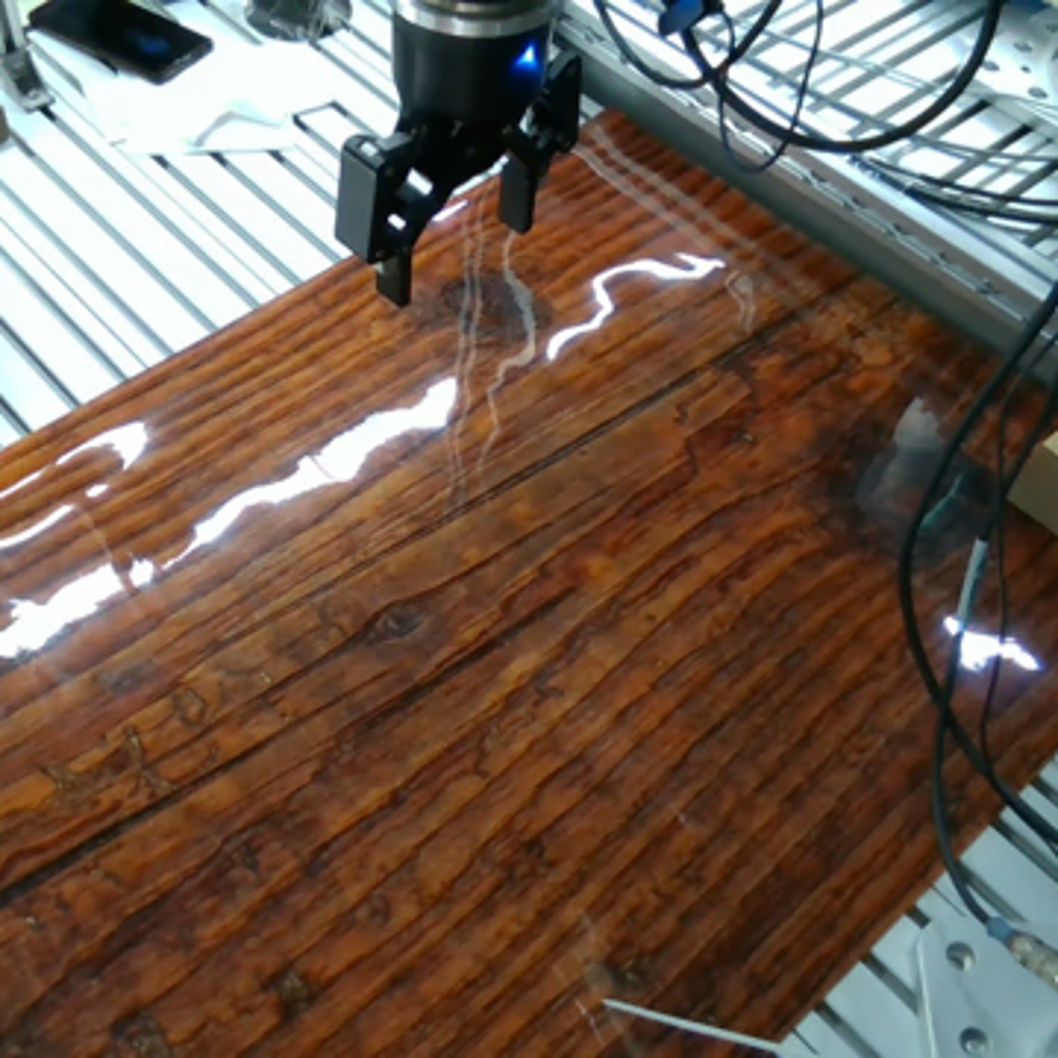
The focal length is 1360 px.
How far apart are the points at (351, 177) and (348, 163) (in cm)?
0.7
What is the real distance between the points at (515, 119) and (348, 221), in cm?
9.7
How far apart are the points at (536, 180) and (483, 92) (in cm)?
11.6
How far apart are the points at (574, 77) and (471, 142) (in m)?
0.08
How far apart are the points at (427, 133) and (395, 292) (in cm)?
9.5
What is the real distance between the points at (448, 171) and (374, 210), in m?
0.04
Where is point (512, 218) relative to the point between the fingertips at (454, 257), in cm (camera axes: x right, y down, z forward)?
3.3, -2.4, 1.4
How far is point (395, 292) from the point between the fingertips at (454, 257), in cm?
5.0
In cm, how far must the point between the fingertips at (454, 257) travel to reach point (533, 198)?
5.3
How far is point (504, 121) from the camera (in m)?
0.67
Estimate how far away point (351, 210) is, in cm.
67.2
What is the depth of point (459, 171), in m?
0.67
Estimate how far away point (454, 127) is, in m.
0.66
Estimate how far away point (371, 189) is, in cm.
64.4
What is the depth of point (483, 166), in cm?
69.1
